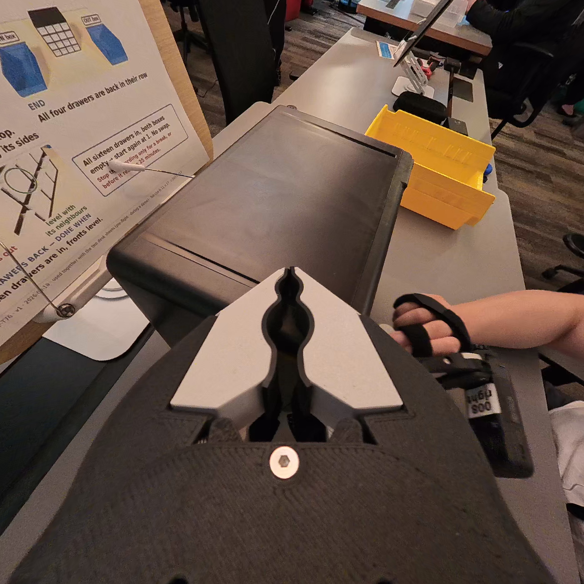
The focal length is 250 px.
Along the viewing direction, how far away is the stand at (79, 126) (centimetres)? Answer: 19.5 cm, roughly.
Please report the distance between the lens and the yellow bin at (442, 164). [centimetres] Answer: It's roughly 63.4 cm from the lens.
Between the table at (442, 268) and the black cabinet at (284, 189), which is further from where the shot was taken? Answer: The table is further away.
Depth reading at point (52, 544) (centimetres)? Answer: 4.3 cm from the camera.
